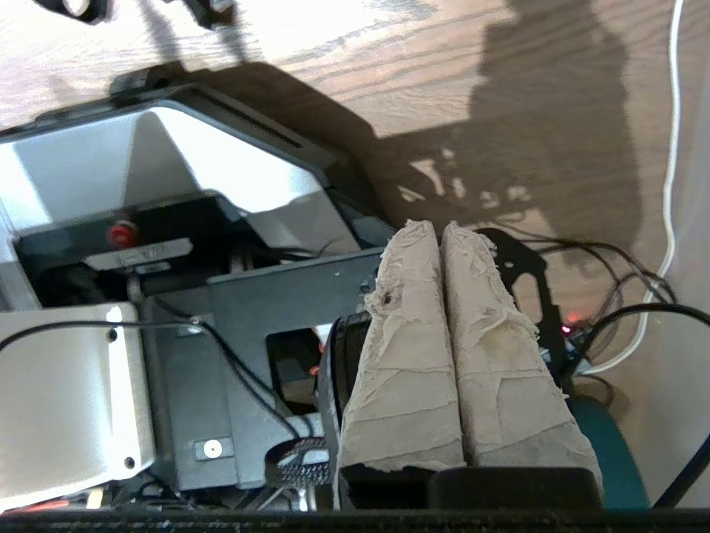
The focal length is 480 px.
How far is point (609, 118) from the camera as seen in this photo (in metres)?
0.681

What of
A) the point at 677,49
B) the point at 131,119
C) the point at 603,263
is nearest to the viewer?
the point at 131,119

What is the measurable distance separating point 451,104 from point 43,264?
57.5 centimetres

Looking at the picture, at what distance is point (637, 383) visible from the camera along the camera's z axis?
0.964 meters

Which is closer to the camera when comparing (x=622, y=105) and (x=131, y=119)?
(x=131, y=119)

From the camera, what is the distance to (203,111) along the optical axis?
474mm

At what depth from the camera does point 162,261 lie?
57.6 cm

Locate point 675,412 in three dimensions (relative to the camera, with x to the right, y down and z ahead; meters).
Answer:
(0.605, 0.276, 0.836)

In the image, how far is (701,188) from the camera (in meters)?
0.672

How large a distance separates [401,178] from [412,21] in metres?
0.231

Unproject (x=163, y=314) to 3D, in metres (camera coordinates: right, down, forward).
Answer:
(-0.202, 0.051, 0.522)

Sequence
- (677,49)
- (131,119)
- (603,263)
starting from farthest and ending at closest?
(603,263), (677,49), (131,119)

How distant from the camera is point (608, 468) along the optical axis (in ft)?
2.565

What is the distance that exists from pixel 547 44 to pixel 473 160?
0.191 m

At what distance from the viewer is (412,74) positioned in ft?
2.216

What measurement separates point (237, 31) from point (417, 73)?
0.835 feet

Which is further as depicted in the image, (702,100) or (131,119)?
(702,100)

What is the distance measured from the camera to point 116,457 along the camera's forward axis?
486 millimetres

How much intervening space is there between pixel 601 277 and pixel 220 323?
696mm

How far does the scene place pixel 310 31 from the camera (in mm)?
654

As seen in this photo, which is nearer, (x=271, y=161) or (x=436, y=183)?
(x=271, y=161)

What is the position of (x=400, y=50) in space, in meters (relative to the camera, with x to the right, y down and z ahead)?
(0.064, -0.302, 0.658)

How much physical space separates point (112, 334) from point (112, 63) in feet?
1.383
